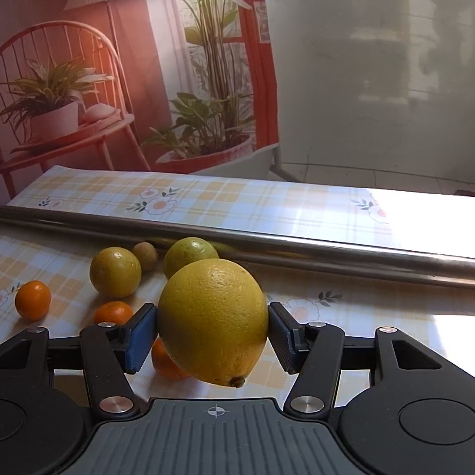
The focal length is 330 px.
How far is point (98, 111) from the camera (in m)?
0.83
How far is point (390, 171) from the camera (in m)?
1.24
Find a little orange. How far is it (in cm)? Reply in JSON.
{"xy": [32, 299], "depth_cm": 26.7}
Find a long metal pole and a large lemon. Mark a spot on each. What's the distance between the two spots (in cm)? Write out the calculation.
Long metal pole: at (356, 260), depth ≈ 24.8 cm
Large lemon: at (211, 309), depth ≈ 11.6 cm
Offset in the image plane ≈ 11.9 cm
Depth offset = 24.8 - 11.6 = 13.2 cm
Total distance = √(offset in the image plane² + depth offset²) = √(11.9² + 13.2²) = 17.8 cm
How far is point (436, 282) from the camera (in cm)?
22.2
